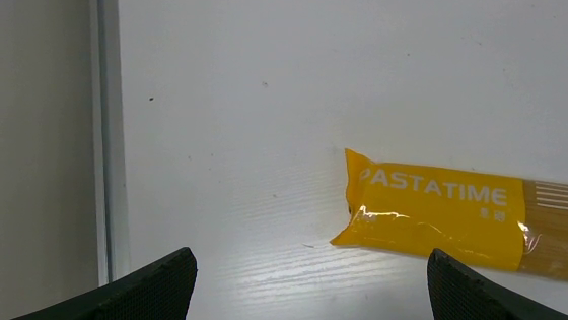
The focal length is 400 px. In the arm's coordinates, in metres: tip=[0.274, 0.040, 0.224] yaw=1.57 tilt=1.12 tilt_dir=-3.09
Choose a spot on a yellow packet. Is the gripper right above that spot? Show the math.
Yellow packet: at (416, 210)
Where the gripper would land: (345, 283)
Gap right in the picture ≈ 0.061 m
Gap up in the picture ≈ 0.057 m
Picture right, in the arm's axes = (cos(yaw), sin(yaw)) = (cos(1.57), sin(1.57)) = (0.001, 1.000)
Picture up, in the arm's axes = (-sin(yaw), cos(yaw)) = (-1.000, 0.001)
Move = gap right · picture right + gap up · picture up = 0.061 · (0.001, 1.000) + 0.057 · (-1.000, 0.001) = (-0.057, 0.061) m
Goal = tip + move = (0.274, 0.040) + (-0.057, 0.061) = (0.217, 0.101) m
Distance to move = √((-0.057)² + 0.061²) = 0.083 m
Lined up (within 0.02 m)? 0.083 ≥ 0.02, so no
